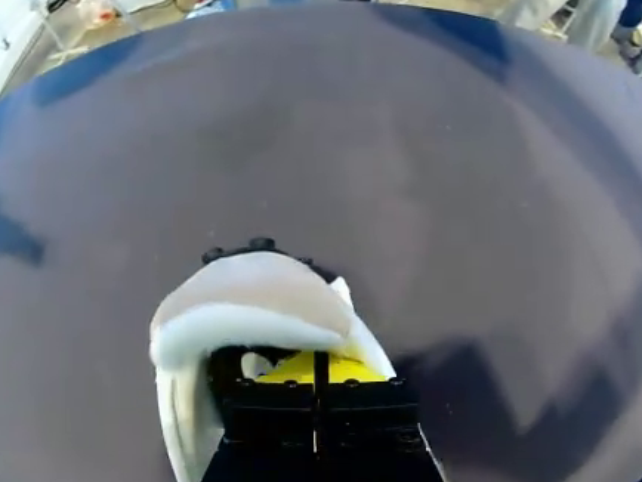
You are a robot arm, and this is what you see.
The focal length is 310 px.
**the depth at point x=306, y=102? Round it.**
That's 21 centimeters.

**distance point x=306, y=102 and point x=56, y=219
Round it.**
Around 23 centimeters.

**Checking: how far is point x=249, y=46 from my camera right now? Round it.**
Around 23 centimeters.

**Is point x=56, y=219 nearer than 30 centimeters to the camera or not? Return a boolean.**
true

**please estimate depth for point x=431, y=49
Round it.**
Point x=431, y=49 sits about 23 centimeters away.

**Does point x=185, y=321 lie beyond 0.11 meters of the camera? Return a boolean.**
false

